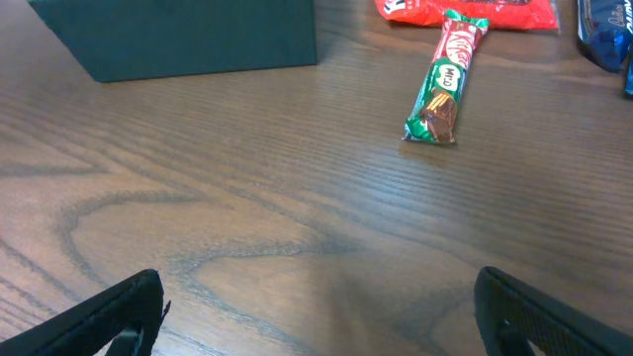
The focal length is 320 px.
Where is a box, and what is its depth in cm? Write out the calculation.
Location: (133, 39)
Opposite edges: (61, 41), (315, 41)
Size in pixels = 315 - 61 = 254 px
Real size ≈ 21.0 cm
Depth = focal length × real size / size in pixels = 320 × 21.0 / 254 = 26.5 cm
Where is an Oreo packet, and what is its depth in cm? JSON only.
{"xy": [611, 47], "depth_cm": 24.1}
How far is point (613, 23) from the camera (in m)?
0.24
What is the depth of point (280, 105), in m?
0.26
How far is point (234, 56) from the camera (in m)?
0.27
